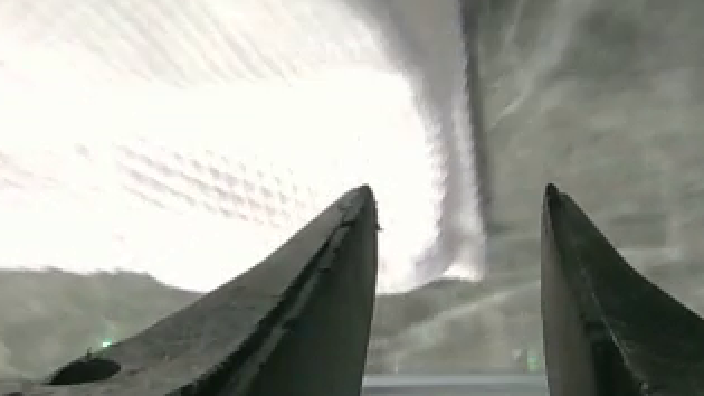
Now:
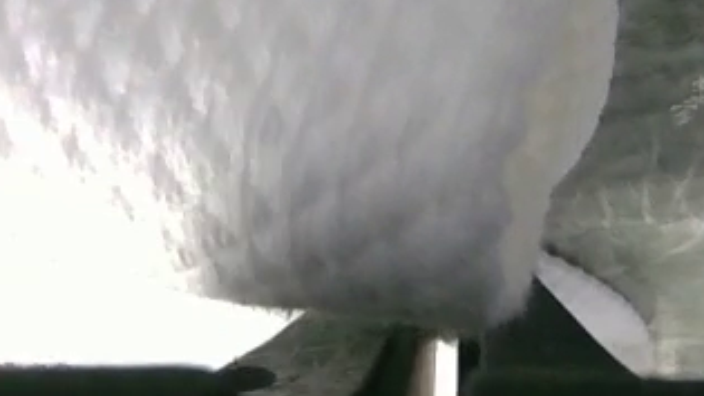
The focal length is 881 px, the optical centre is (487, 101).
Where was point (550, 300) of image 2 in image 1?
on the gripper
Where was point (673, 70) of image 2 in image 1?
out of view
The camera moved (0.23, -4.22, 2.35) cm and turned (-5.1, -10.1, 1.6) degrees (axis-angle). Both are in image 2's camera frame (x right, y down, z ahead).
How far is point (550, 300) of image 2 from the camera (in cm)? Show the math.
In image 1: it moves with the camera, so can't triangulate
Depth by eye ≈ 9.7 cm
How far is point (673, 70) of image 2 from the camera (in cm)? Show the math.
In image 1: out of view, so can't triangulate
Depth by eye ≈ 11.2 cm
